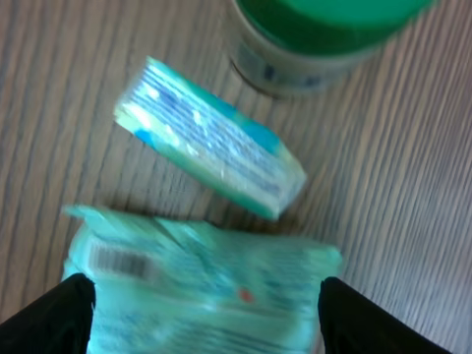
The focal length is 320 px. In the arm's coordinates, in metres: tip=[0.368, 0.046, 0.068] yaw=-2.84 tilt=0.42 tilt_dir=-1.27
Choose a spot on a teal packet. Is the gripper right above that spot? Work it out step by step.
Teal packet: pixel (232, 153)
Where the gripper would land: (214, 248)
Error right in the image ≈ 0.007 m
Error up in the image ≈ 0.043 m
Image right, in the arm's axes = (cos(yaw), sin(yaw)) = (cos(-2.84), sin(-2.84)) = (-0.955, -0.297)
Image up, in the arm's axes = (-sin(yaw), cos(yaw)) = (0.297, -0.955)
Move = error right × image right + error up × image up = 0.007 × (-0.955, -0.297) + 0.043 × (0.297, -0.955) = (0.006, -0.043) m
Goal = tip + move = (0.368, 0.046) + (0.006, -0.043) = (0.374, 0.003) m
Length of the move = √(0.006² + (-0.043)²) = 0.043 m
Lined up (within 0.02 m)? 0.043 ≥ 0.02, so no
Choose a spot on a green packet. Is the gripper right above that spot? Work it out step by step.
Green packet: pixel (208, 289)
Where the gripper would land: (214, 248)
Error right in the image ≈ -0.002 m
Error up in the image ≈ -0.018 m
Image right, in the arm's axes = (cos(yaw), sin(yaw)) = (cos(-2.84), sin(-2.84)) = (-0.955, -0.297)
Image up, in the arm's axes = (-sin(yaw), cos(yaw)) = (0.297, -0.955)
Move = error right × image right + error up × image up = -0.002 × (-0.955, -0.297) + (-0.018) × (0.297, -0.955) = (-0.003, 0.018) m
Goal = tip + move = (0.368, 0.046) + (-0.003, 0.018) = (0.365, 0.064) m
Length of the move = √((-0.003)² + 0.018²) = 0.018 m
Lined up (within 0.02 m)? 0.018 < 0.02, so yes
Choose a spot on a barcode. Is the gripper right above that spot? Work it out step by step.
Barcode: pixel (123, 262)
Where the gripper would land: (214, 248)
Error right in the image ≈ -0.042 m
Error up in the image ≈ -0.006 m
Image right, in the arm's axes = (cos(yaw), sin(yaw)) = (cos(-2.84), sin(-2.84)) = (-0.955, -0.297)
Image up, in the arm's axes = (-sin(yaw), cos(yaw)) = (0.297, -0.955)
Move = error right × image right + error up × image up = -0.042 × (-0.955, -0.297) + (-0.006) × (0.297, -0.955) = (0.038, 0.018) m
Goal = tip + move = (0.368, 0.046) + (0.038, 0.018) = (0.406, 0.064) m
Length of the move = √(0.038² + 0.018²) = 0.042 m
Lined up (within 0.02 m)? 0.042 ≥ 0.02, so no
